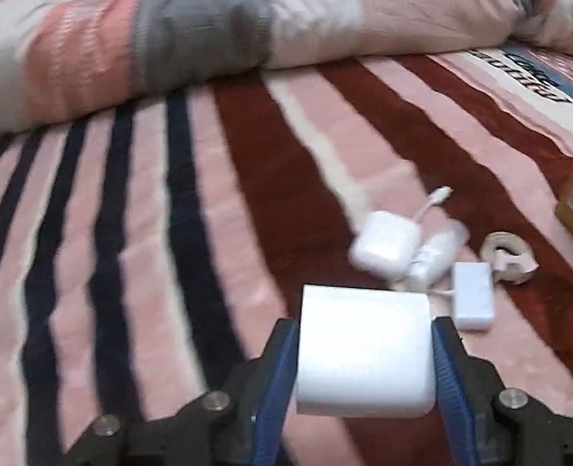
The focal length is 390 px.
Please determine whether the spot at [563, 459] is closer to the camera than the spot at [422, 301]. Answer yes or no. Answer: yes
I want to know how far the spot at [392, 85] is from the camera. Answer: roughly 18.7 inches
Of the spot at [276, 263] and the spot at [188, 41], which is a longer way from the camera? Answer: the spot at [188, 41]
